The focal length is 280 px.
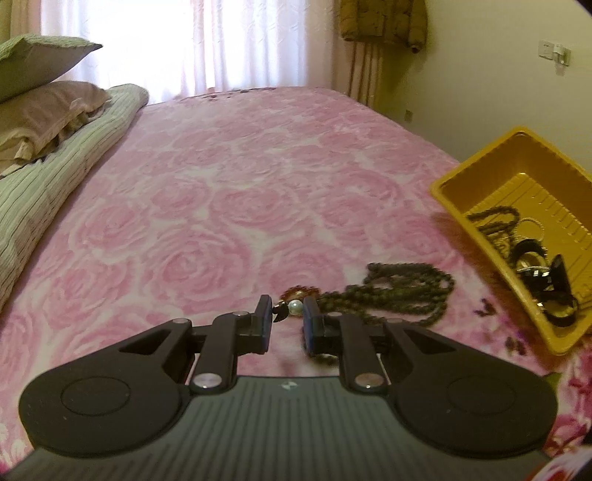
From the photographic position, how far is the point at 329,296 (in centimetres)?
23.7

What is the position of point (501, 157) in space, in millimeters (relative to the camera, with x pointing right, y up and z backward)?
(304, 110, -296)

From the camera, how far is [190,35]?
126.0 cm

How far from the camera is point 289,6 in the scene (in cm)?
129.6

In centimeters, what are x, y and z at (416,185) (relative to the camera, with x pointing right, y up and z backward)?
(20.8, 8.1, -41.6)

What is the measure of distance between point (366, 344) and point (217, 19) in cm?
180.1

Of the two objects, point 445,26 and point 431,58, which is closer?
point 445,26

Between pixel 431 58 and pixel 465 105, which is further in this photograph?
pixel 431 58

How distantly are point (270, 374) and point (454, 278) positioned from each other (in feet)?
0.693

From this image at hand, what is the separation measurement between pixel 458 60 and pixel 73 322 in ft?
6.103

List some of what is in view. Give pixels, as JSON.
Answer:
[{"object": "striped green quilt", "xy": [47, 178]}, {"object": "reddish bead bracelet", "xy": [296, 292]}, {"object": "yellow tray", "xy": [455, 207]}, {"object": "dark bead necklace", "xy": [403, 296]}]

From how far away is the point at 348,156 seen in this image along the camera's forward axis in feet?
1.694

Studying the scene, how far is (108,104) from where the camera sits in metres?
0.655

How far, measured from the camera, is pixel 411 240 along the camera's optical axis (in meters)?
0.307

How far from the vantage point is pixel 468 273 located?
0.260 m

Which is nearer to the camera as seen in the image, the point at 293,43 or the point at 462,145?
the point at 462,145

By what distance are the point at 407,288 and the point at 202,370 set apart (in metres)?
0.218

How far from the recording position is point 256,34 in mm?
1370
